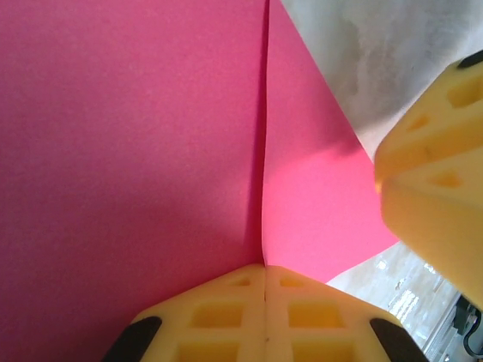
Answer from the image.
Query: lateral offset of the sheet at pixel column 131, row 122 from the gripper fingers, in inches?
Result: 0.9 in to the left
